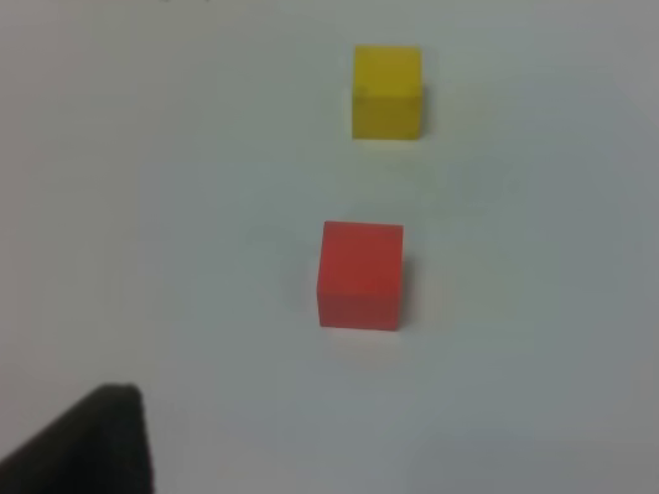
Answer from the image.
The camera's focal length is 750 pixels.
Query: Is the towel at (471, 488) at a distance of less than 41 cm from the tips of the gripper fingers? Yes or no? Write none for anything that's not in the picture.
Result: none
Query: Where in the image can you see the yellow cube? Write none for anything that's not in the picture.
Result: (387, 92)
Query: Find a red cube. Give the pixel, then the depth in cm. Write none for anything that's not in the picture.
Result: (362, 275), 36 cm
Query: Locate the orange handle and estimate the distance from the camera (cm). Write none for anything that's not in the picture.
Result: none
